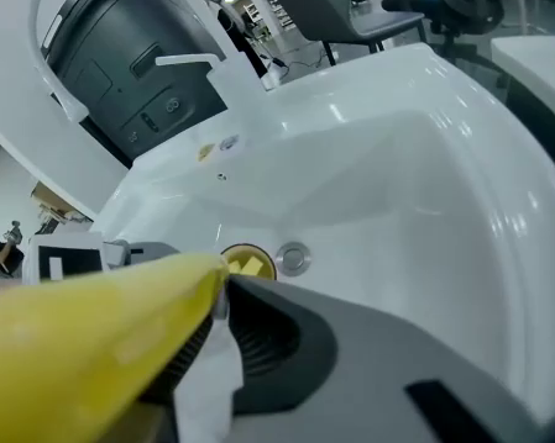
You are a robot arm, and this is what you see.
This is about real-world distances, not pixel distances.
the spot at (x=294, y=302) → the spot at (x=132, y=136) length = 769 millimeters
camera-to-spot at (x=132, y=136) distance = 508 millimeters
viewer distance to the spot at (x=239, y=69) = 166 millimeters
